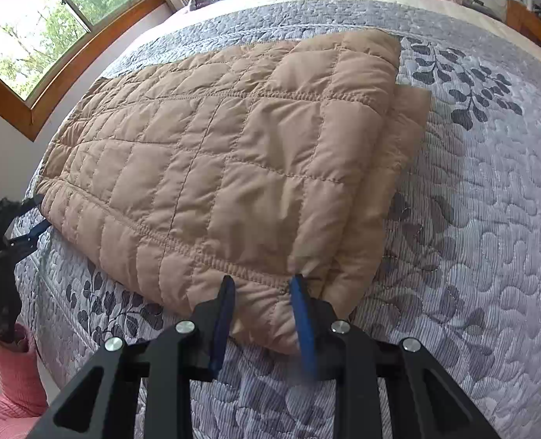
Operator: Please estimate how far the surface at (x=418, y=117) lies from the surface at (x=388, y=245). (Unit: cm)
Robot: Around 8.4 centimeters.
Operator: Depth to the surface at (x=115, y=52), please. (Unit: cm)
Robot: Around 106.9 centimeters.
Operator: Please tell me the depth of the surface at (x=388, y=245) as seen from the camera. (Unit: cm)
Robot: Around 13.0 centimeters.
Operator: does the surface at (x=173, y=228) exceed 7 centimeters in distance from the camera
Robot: Yes.
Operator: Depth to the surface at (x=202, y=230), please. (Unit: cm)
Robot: Around 12.6 centimeters.
